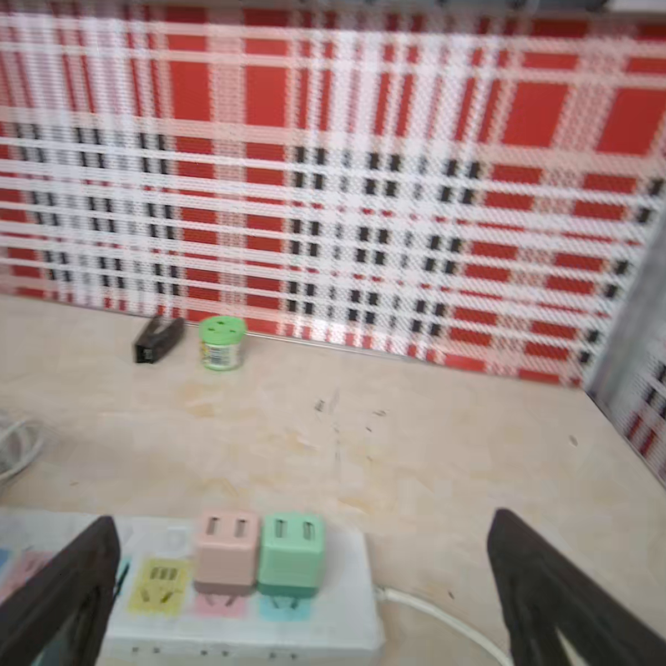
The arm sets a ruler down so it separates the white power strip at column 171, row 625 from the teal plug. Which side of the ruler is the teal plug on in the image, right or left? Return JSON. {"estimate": "right"}
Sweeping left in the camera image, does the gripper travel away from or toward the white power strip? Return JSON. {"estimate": "toward"}
